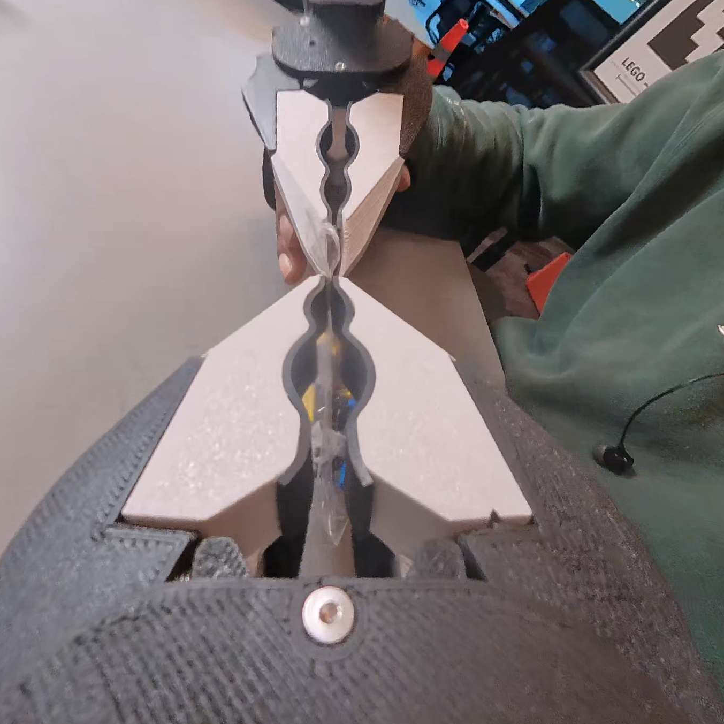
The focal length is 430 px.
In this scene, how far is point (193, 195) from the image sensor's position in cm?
25.3

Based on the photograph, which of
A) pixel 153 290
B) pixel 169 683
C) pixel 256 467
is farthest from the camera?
pixel 153 290

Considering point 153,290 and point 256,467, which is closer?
point 256,467

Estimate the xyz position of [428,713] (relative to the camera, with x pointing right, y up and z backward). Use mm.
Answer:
(6, -34, -47)

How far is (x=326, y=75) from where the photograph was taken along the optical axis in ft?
0.653

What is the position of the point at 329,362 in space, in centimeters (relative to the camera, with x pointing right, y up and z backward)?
(-1.2, 0.1, -14.4)

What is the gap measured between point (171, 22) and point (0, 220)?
29.0 cm

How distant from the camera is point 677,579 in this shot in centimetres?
24.8

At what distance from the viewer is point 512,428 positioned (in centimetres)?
8.4

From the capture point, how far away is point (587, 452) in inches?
11.60

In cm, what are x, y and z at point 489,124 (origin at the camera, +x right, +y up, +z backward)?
(11.0, 21.1, -36.9)

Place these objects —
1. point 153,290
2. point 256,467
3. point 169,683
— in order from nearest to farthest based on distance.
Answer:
point 169,683, point 256,467, point 153,290

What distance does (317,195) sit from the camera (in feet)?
0.571

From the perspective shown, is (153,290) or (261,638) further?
(153,290)

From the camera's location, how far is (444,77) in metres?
2.527

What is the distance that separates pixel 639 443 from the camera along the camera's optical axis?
0.279m

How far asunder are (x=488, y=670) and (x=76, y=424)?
0.530ft

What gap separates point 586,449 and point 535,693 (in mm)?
277

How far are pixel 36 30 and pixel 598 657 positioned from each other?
387 millimetres

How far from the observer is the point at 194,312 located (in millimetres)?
213

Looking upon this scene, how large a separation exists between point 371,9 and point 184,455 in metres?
0.251

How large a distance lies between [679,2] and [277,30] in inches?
28.27
